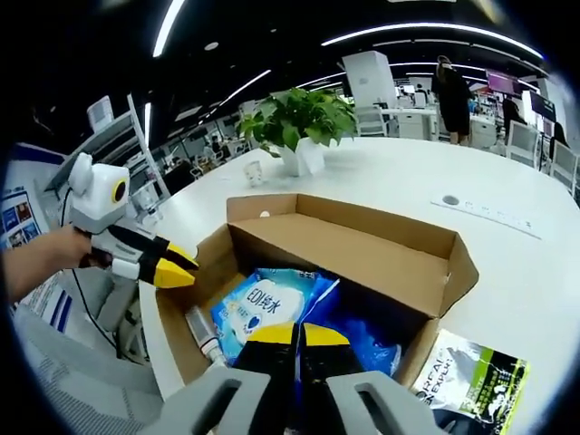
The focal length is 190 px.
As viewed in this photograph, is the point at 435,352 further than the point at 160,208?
No

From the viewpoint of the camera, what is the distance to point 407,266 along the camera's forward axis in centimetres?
17.2

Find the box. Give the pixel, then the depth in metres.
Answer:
(362, 254), 0.198 metres

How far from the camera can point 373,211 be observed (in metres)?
0.271

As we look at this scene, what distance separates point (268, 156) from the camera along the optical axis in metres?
1.144

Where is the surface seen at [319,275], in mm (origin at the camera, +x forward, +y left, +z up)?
(161, -19, -36)

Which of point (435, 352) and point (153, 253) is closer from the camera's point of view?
point (435, 352)

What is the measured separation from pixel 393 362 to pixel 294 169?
24.21 inches

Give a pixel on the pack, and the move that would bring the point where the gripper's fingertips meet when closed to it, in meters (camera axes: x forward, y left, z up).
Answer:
(272, 304), offset (0.032, 0.034, -0.007)

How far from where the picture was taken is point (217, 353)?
175 millimetres

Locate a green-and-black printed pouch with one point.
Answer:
(476, 376)

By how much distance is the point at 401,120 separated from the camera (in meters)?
2.215

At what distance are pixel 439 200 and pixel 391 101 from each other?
5309 mm

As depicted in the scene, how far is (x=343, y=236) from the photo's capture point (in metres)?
0.254

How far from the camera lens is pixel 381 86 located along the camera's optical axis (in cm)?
354.9

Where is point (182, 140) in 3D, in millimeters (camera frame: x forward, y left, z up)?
(4909, 3772, 3050)

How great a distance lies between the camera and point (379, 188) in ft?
1.405

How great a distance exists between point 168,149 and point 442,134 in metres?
6.997

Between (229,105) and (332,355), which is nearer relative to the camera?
(332,355)

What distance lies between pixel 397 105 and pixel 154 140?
7.343m
